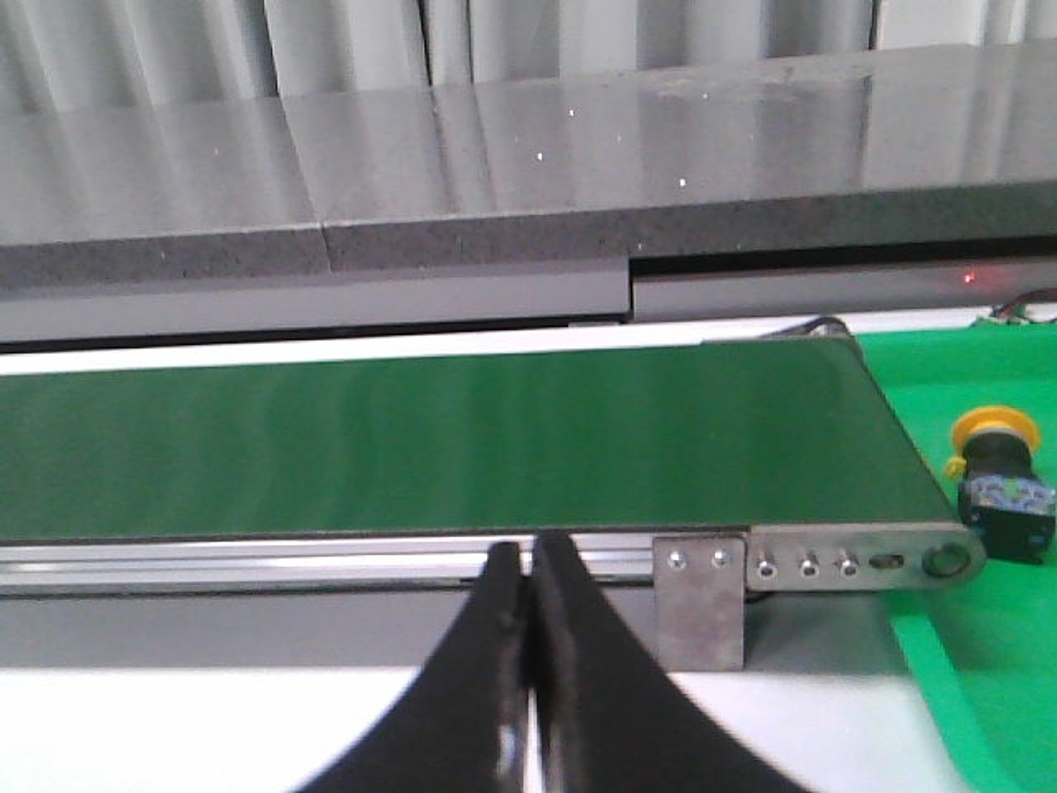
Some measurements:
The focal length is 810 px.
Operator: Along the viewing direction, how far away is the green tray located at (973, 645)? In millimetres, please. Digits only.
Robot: 303
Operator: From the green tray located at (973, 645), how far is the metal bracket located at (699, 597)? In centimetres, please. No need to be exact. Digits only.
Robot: 11
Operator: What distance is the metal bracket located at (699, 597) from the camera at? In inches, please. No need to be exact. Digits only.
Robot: 12
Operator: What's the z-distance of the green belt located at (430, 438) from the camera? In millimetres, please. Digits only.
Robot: 358
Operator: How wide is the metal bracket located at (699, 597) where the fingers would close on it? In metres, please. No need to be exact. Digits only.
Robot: 0.03
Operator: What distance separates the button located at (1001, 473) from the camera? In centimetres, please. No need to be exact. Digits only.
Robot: 35
